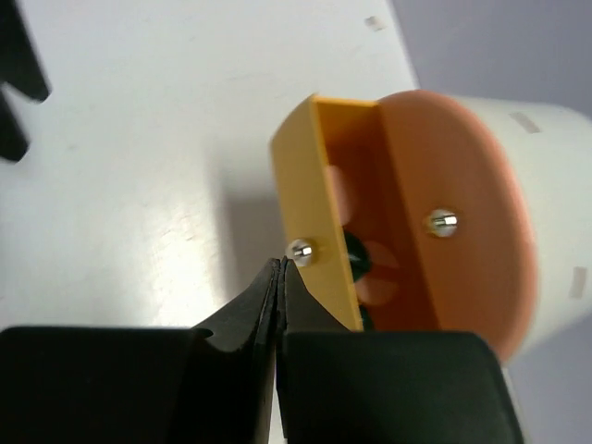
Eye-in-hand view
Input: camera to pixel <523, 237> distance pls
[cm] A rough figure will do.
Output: 21
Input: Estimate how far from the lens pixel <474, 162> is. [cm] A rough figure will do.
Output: 22
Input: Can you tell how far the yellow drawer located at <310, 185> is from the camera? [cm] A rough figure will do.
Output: 27
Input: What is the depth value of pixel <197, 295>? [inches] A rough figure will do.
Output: 14
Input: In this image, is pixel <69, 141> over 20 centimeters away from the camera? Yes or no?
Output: yes
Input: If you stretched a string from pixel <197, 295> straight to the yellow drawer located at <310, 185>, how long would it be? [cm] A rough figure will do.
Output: 17
